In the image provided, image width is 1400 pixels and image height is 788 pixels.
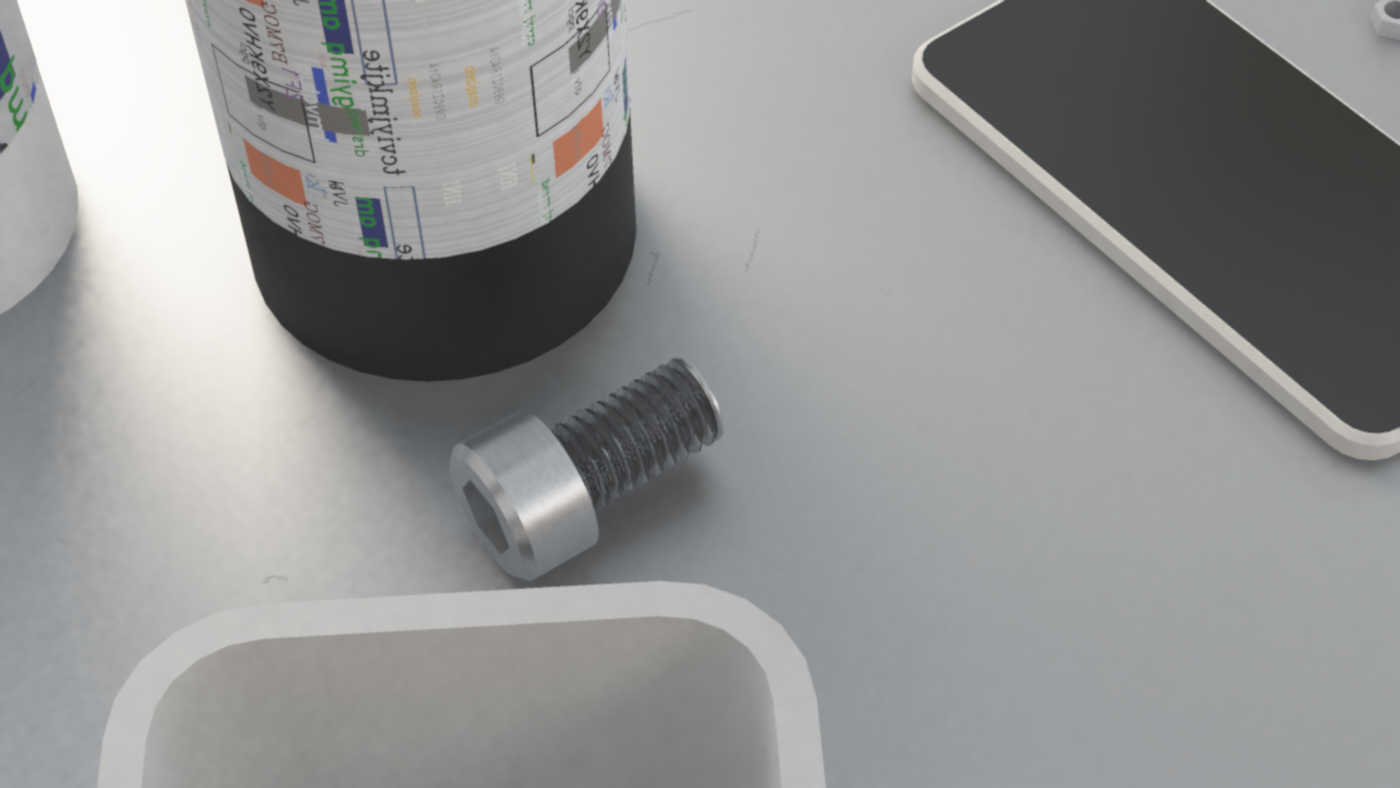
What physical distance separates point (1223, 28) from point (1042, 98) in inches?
2.01

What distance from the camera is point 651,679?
1.234ft

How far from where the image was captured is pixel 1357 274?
508 millimetres

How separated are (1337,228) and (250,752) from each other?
10.67 inches

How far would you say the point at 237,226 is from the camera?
0.532 metres

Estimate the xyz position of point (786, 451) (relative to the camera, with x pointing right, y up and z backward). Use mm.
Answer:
(18, -12, -490)

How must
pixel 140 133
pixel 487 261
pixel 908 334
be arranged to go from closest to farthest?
pixel 487 261, pixel 908 334, pixel 140 133

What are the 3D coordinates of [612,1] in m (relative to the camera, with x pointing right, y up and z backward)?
(-0.017, 0.078, -0.459)

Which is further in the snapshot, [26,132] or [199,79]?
[199,79]

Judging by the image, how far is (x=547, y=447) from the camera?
0.453m

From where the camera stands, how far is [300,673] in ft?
1.209

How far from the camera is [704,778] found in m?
0.400

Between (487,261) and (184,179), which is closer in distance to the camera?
(487,261)

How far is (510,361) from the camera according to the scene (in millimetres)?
504

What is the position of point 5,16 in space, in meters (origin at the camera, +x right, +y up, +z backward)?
(-0.144, 0.078, -0.482)

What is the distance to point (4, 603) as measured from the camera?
1.539 ft

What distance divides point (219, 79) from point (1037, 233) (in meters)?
0.187

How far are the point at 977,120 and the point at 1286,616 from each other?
14.2 centimetres

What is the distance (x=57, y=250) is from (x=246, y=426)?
2.70 inches

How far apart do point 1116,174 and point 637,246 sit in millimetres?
110

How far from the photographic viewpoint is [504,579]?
471 mm

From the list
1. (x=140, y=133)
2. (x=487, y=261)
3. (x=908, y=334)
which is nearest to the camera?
(x=487, y=261)
